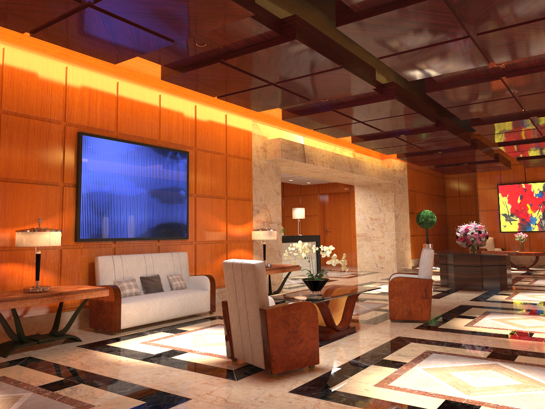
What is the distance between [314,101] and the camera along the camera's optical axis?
7854 mm

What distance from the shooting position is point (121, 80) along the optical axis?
696 centimetres

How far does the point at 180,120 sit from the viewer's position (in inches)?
309

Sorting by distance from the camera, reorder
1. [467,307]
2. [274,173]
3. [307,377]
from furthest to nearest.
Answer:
[274,173]
[467,307]
[307,377]

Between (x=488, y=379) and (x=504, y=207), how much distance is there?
1476 cm

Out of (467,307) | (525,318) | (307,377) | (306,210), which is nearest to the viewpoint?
(307,377)

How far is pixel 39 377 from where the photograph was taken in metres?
4.02

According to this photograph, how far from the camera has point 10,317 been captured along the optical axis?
5.44 m

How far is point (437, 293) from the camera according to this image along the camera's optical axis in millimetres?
9190

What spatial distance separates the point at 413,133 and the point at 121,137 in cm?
623

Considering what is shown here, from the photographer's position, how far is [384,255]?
1461 centimetres

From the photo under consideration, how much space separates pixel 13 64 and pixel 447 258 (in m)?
8.68

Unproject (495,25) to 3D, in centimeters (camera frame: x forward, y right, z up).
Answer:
(485, 229, 164)

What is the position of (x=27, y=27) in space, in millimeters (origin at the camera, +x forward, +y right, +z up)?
(4728, -2452, 1580)

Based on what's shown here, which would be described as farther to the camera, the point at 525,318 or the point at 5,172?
the point at 525,318

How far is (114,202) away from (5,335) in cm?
210

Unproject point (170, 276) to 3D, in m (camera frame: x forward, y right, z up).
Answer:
(6.93, -1.51, -1.33)

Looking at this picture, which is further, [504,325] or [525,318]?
[525,318]

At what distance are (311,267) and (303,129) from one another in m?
4.76

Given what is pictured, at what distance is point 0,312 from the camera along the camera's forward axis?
503 centimetres

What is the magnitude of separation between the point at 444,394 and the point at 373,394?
0.51 meters

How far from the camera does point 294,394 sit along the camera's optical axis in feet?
11.5

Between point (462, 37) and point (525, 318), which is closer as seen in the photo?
point (462, 37)
